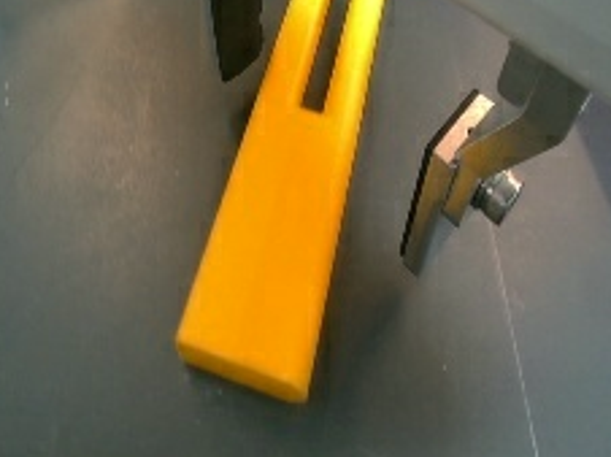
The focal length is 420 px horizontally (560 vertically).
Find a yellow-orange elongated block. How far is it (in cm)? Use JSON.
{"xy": [255, 304], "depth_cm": 12.5}
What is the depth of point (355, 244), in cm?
15.2
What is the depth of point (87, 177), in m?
0.158
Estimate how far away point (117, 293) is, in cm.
14.0
